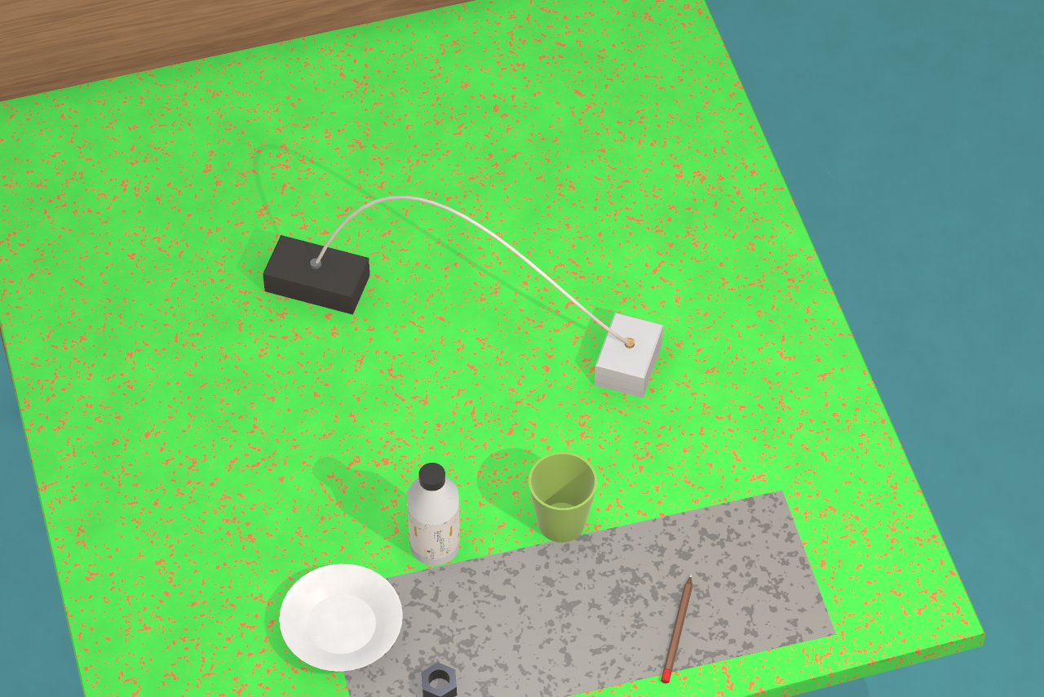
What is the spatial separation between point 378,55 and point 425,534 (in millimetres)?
791

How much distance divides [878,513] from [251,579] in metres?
0.743

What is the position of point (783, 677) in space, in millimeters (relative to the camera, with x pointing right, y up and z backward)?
(298, -375, -3164)

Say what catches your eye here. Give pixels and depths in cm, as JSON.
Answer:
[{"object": "cup", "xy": [562, 495], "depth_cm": 328.2}, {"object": "nut", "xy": [436, 673], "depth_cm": 315.1}]

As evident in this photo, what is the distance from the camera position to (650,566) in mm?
3248

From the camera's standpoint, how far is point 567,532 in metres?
3.241

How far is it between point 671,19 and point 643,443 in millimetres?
682

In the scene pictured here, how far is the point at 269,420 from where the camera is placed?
3362 millimetres

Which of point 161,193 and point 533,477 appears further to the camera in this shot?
point 161,193

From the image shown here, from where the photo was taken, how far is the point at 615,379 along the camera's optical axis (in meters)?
3.368

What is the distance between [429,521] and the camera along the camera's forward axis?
316.8cm

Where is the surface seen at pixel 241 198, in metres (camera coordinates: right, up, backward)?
(-0.360, 0.192, -3.558)

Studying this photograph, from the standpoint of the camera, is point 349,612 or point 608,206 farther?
point 608,206

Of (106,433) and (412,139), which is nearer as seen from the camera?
(106,433)

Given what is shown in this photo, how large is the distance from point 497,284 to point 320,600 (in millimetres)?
501

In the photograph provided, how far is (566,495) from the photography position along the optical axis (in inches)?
129.22

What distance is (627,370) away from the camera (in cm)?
335.2

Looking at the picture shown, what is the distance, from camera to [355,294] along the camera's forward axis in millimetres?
3436
